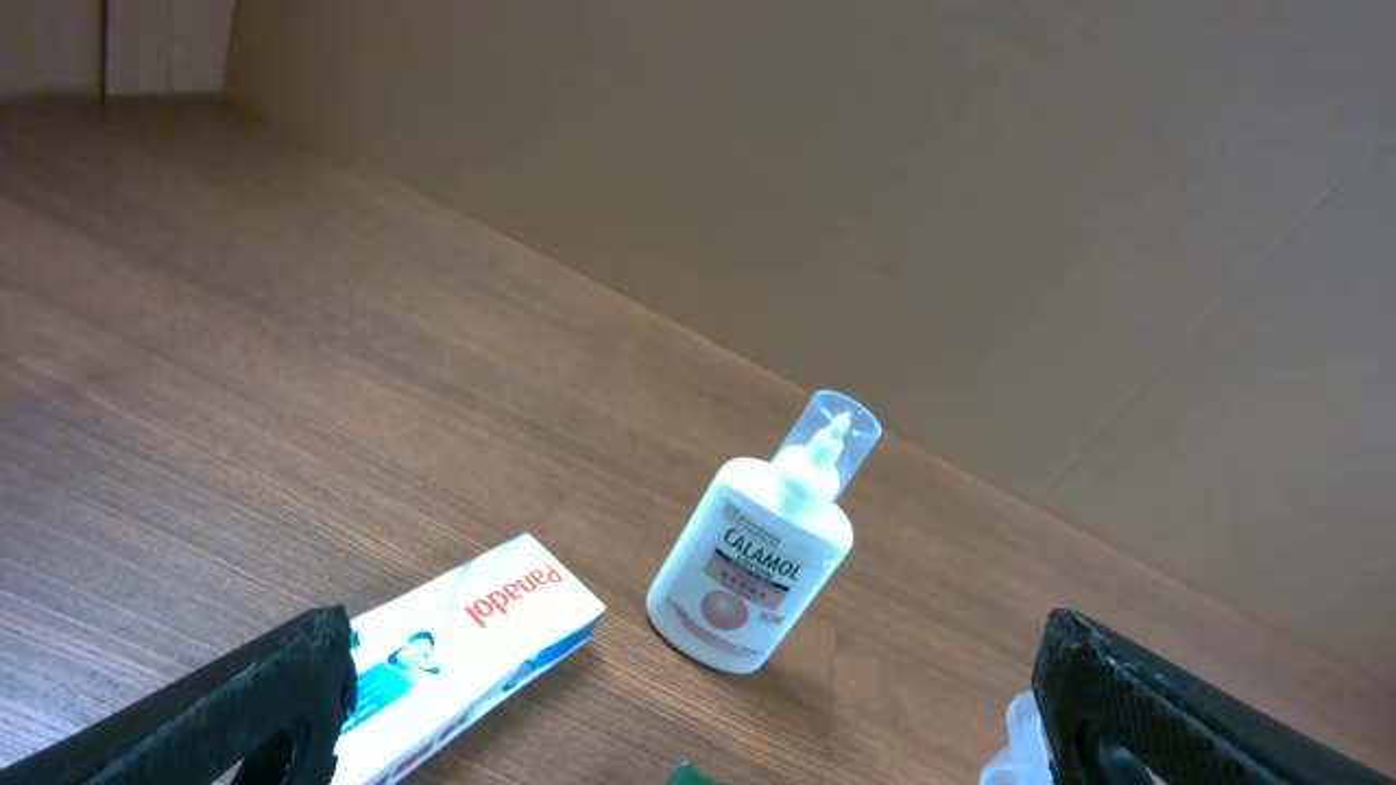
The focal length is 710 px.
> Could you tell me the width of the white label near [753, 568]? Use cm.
5.0
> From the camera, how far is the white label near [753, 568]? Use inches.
11.5
